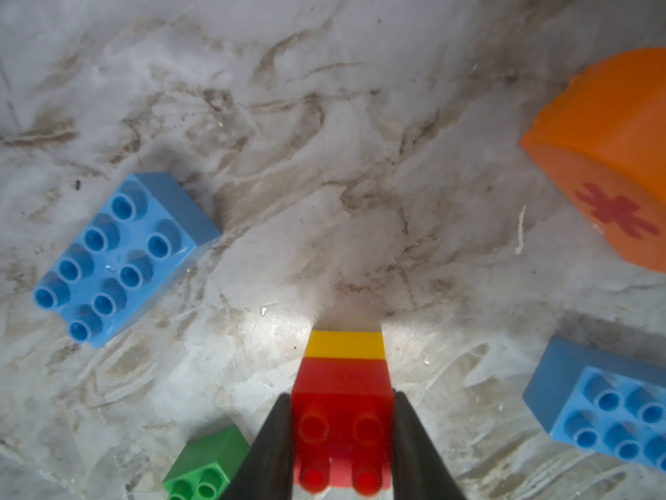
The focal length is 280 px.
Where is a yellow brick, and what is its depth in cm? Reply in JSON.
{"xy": [344, 345], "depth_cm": 11.2}
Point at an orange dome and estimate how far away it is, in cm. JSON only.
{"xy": [642, 173], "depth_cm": 7.1}
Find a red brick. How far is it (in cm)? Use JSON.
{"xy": [341, 415], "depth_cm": 8.6}
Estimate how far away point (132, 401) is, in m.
0.142
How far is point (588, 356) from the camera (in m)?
0.110
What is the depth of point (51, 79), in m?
0.107
